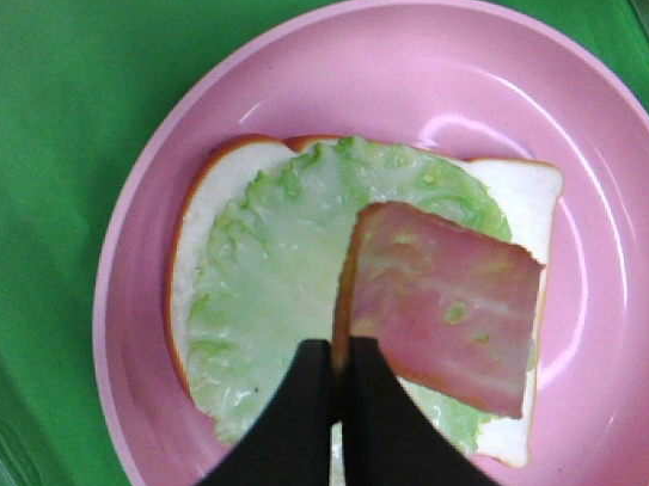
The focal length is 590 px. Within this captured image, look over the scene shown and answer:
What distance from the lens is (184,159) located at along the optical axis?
0.185 m

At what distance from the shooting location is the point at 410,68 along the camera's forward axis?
0.207 meters

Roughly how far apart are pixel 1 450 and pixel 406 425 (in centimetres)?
16.3

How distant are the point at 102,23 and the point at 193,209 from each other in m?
0.074

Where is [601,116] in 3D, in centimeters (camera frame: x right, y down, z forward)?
(10.0, -4.6, 21.2)

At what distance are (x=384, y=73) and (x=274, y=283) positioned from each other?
3.30 inches

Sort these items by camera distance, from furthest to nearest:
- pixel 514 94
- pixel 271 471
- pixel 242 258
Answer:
pixel 514 94, pixel 242 258, pixel 271 471

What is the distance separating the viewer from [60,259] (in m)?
0.197

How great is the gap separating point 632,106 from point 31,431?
0.229m

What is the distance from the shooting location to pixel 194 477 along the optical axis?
19.3 centimetres

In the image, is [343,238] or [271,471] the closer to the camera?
[271,471]

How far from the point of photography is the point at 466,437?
0.202m

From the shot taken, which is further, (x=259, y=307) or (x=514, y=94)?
(x=514, y=94)

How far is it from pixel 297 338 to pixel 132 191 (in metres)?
0.066

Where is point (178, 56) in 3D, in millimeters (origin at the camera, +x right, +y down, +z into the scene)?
(-50, -64, 204)

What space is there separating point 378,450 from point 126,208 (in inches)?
4.54

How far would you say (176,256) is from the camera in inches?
7.17

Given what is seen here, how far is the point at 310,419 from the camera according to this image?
0.285 ft

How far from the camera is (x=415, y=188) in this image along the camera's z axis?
0.192 meters

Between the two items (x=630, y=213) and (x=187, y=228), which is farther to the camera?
(x=630, y=213)

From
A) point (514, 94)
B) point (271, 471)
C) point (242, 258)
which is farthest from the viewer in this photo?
point (514, 94)

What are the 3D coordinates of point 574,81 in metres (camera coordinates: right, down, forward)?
(0.088, -0.057, 0.207)

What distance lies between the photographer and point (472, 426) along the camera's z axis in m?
0.202
